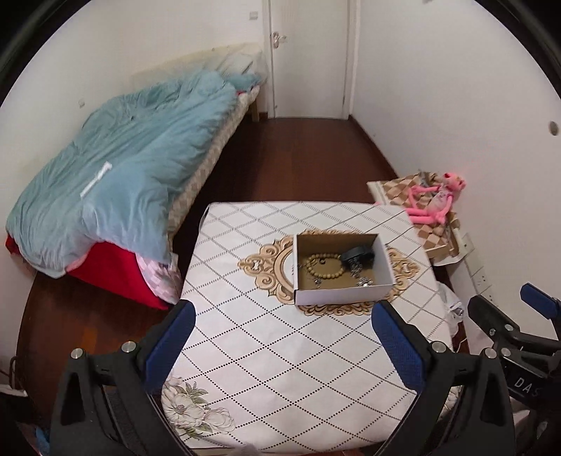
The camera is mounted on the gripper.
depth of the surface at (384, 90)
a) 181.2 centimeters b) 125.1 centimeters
b)
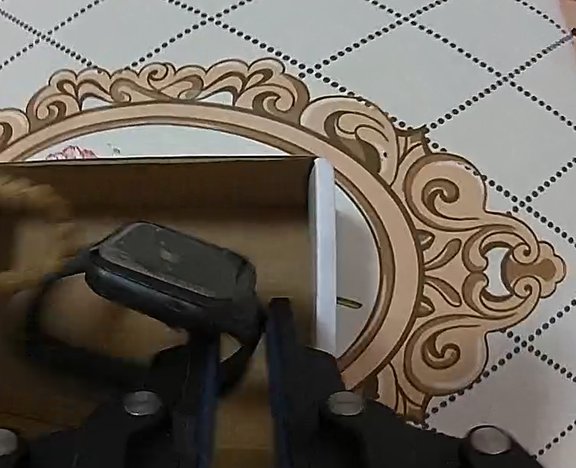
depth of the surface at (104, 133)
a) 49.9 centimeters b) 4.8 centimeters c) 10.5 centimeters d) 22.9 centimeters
d)
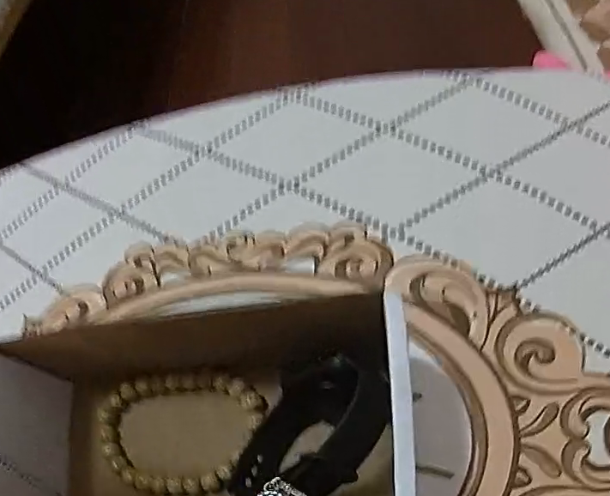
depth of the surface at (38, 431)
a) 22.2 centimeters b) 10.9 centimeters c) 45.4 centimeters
a)
